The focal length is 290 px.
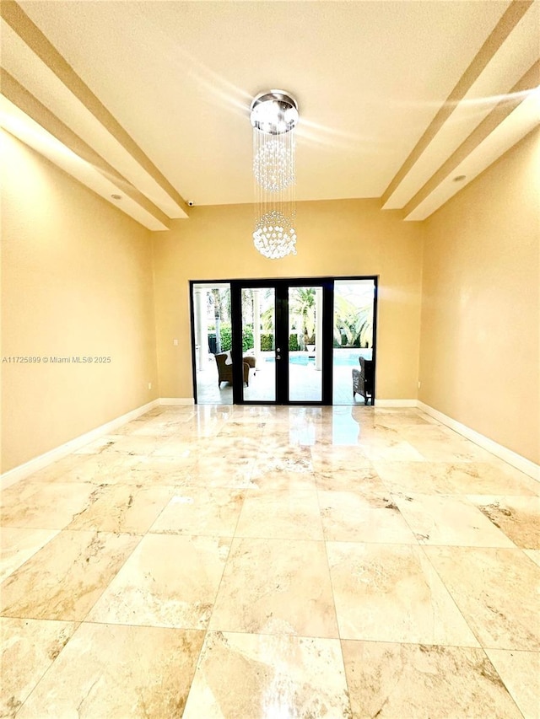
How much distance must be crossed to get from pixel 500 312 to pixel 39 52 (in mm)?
4618

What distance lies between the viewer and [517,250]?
114 inches

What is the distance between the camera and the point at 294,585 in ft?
5.18

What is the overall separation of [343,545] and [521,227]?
11.0 ft

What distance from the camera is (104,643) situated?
1292 mm

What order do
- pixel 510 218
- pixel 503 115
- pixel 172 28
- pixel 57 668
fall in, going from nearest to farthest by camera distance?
pixel 57 668, pixel 172 28, pixel 503 115, pixel 510 218

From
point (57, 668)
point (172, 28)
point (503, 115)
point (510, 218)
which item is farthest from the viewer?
point (510, 218)

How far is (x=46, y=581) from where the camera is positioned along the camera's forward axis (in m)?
1.63

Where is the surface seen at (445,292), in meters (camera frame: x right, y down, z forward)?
(2.60, -0.99, 4.29)

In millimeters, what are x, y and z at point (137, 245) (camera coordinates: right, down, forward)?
(-2245, -1924, 4887)

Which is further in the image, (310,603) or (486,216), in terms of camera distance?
(486,216)

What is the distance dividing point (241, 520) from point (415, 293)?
4660 millimetres

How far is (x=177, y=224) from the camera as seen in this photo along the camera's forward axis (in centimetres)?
524

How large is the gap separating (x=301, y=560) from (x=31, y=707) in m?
1.27

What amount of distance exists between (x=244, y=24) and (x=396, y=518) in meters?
3.74

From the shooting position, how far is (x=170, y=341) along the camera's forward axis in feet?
18.2

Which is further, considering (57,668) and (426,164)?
(426,164)

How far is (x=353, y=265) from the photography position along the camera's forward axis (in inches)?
200

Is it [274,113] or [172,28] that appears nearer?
[172,28]

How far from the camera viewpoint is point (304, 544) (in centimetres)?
187

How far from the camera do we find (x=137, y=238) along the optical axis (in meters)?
4.91

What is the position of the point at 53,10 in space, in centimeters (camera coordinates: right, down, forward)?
(-147, -237, 196)

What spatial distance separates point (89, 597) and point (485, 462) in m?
3.55
